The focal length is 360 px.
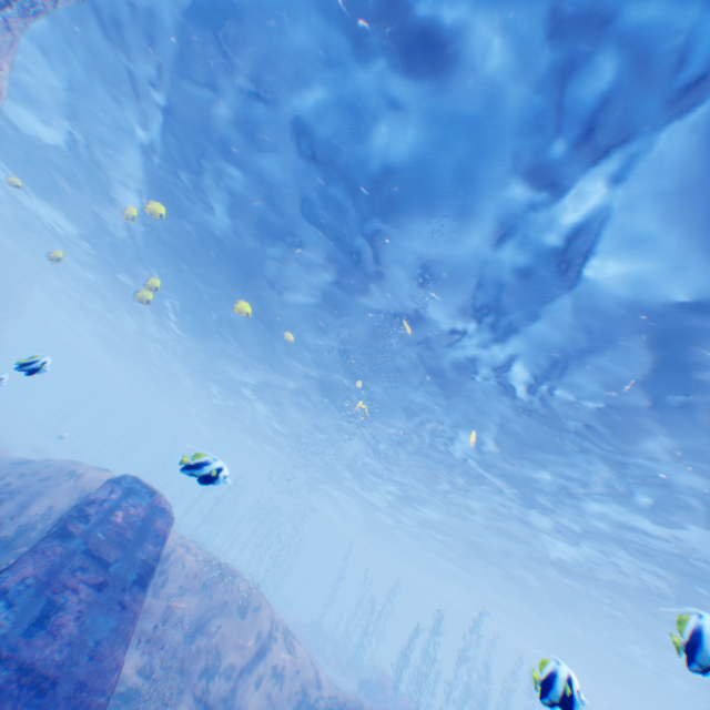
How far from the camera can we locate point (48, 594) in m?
5.68

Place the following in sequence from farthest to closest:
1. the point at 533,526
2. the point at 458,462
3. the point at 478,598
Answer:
the point at 478,598
the point at 533,526
the point at 458,462

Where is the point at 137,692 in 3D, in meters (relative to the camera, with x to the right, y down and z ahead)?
(-3.76, 5.83, 6.12)

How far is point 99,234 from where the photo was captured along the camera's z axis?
72.2 ft

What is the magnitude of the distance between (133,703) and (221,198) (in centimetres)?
1392

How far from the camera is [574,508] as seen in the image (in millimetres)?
17062

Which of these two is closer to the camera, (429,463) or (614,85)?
(614,85)

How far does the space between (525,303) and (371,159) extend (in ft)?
18.7

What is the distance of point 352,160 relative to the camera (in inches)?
370

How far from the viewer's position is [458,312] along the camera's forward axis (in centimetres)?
1148

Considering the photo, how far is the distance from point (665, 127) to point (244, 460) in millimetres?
71786

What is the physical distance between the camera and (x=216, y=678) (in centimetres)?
766

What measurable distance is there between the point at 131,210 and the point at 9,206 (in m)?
25.8

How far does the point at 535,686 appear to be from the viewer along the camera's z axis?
305cm

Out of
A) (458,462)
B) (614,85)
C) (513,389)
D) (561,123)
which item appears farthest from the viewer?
(458,462)

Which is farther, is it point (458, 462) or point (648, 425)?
point (458, 462)

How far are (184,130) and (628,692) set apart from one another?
7080 cm

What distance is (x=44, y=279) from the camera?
1548 inches

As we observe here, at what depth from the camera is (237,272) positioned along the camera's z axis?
16766 millimetres

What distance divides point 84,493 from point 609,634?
1564 inches

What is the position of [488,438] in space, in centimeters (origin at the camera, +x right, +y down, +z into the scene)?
(615, 385, 1633)

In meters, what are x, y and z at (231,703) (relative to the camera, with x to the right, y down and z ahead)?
(-2.61, 7.36, 7.48)
